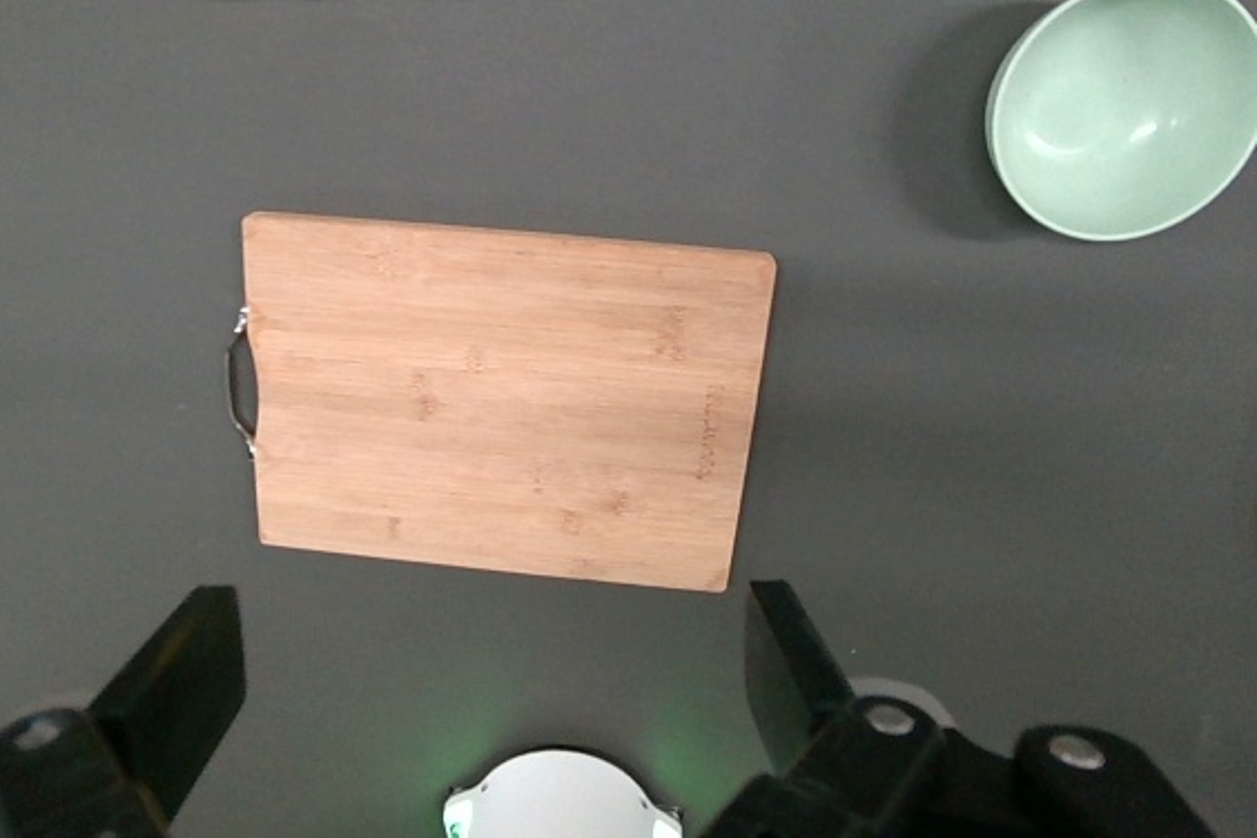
For a robot that picked up the green bowl at (1119,123), which way would it carry it to reach the wooden board at (486,397), left or right in the frame?
A: left
B: right
A
If someone slid the wooden board at (486,397) over to the green bowl at (1119,123), would it travel up or down in the frame?
A: up
B: down
A
Is the wooden board at (486,397) over 0.71 m across?
A: No
B: Yes
A
